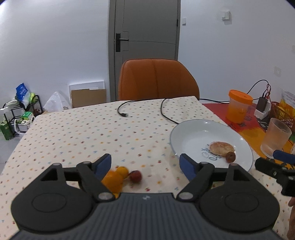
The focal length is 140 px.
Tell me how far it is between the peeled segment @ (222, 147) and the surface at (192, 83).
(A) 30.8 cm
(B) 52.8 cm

B

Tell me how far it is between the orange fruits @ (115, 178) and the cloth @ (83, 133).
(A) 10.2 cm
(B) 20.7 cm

B

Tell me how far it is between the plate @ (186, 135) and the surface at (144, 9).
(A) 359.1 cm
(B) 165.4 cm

B

